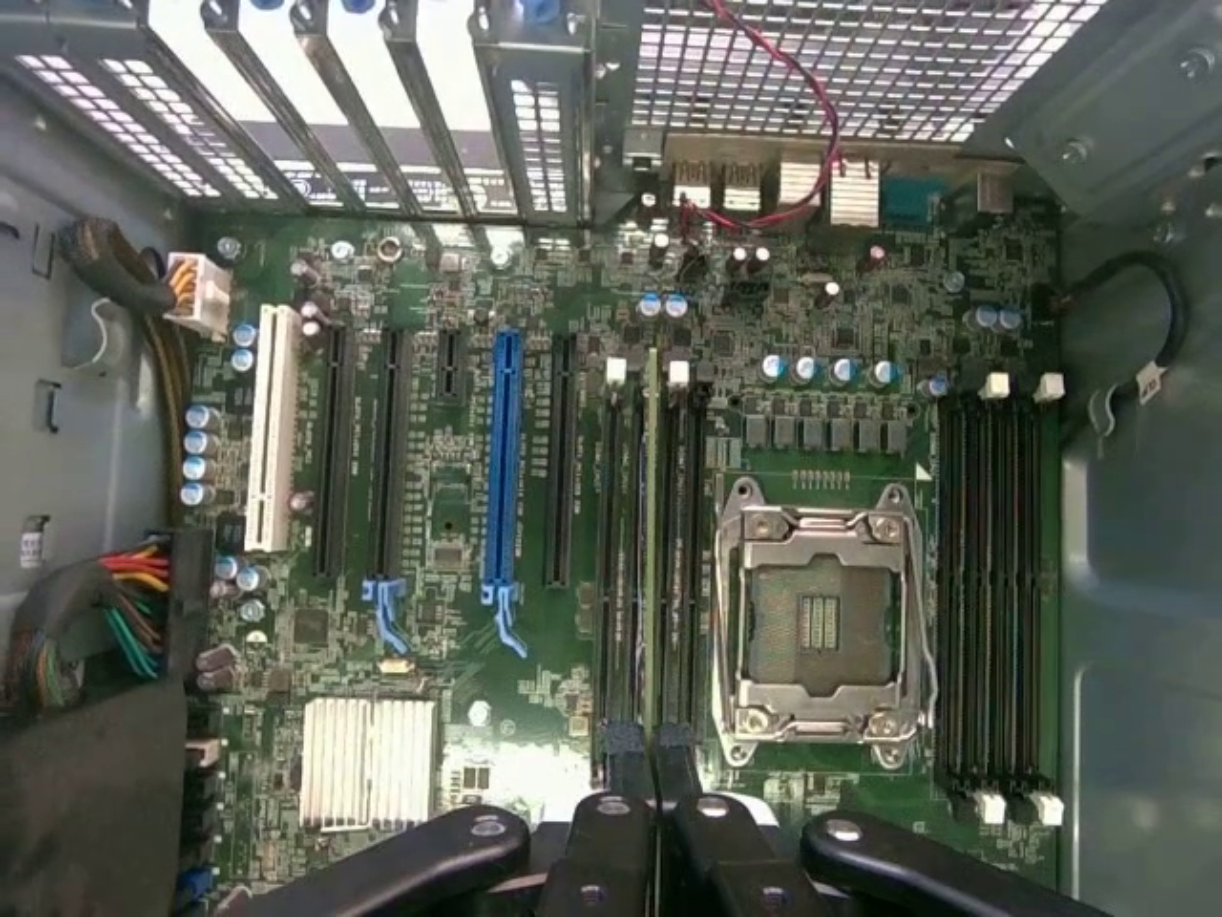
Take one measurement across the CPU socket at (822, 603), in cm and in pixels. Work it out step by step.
Real size: about 8.3 cm
Edges: (821, 739), (824, 508)
Size in pixels = sqrt((824 - 821)^2 + (739 - 508)^2) = 231 px
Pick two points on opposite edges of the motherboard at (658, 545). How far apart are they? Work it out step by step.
Real size: about 30.9 cm
Edges: (218, 549), (1057, 543)
Size in pixels = sqrt((1057 - 218)^2 + (549 - 543)^2) = 839 px
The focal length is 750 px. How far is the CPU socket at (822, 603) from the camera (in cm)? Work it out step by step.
Depth = focal length * real size / size in pixels = 750 * 8.3 / 231 = 26.9 cm
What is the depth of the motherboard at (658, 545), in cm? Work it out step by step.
Depth = focal length * real size / size in pixels = 750 * 30.9 / 839 = 27.6 cm
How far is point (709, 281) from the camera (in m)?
0.284
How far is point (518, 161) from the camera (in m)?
0.234
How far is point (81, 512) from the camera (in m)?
0.230
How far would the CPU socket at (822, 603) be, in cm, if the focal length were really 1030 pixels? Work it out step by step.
Depth = focal length * real size / size in pixels = 1030 * 8.3 / 231 = 37.0 cm
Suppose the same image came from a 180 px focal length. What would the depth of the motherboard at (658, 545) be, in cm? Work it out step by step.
Depth = focal length * real size / size in pixels = 180 * 30.9 / 839 = 6.6 cm
